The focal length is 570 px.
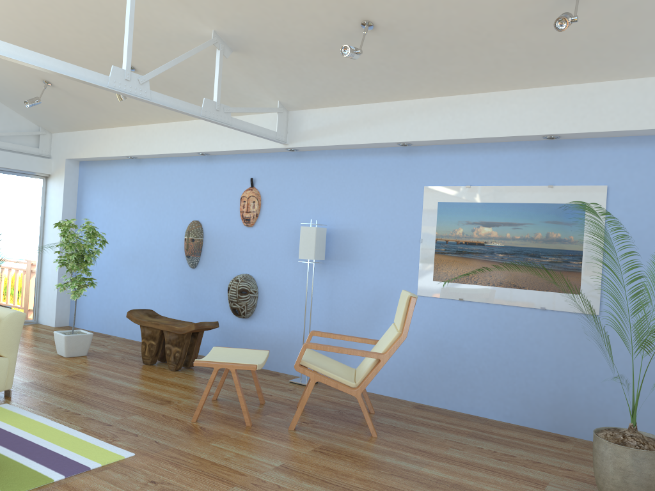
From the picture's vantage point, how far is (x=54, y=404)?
4147mm

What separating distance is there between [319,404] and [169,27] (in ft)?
10.9

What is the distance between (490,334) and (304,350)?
1580 millimetres

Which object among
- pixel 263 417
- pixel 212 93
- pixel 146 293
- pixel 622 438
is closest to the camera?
pixel 622 438

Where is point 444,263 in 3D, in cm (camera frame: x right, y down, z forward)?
(97, 15, 473)

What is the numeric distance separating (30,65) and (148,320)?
9.45 ft

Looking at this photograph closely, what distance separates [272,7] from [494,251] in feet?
8.24

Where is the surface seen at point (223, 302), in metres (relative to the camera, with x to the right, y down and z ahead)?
(-1.11, 0.61, 6.07)

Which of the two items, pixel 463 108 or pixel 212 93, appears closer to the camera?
pixel 463 108

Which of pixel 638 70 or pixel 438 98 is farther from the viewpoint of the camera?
pixel 438 98

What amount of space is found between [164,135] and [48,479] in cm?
429

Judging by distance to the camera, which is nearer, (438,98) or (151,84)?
(438,98)

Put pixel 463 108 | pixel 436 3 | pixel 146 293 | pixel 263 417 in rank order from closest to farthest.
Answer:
1. pixel 436 3
2. pixel 263 417
3. pixel 463 108
4. pixel 146 293

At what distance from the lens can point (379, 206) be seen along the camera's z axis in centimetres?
510

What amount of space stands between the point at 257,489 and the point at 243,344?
3016 mm

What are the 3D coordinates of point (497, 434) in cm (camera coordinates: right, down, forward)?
(123, 137, 411)

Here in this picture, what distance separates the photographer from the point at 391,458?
351 centimetres

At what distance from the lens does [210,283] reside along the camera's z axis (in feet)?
20.3

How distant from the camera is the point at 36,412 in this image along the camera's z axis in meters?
3.95

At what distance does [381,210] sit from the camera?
5080mm

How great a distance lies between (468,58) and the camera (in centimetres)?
409

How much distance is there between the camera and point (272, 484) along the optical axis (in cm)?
301

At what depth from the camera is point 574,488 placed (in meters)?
3.21
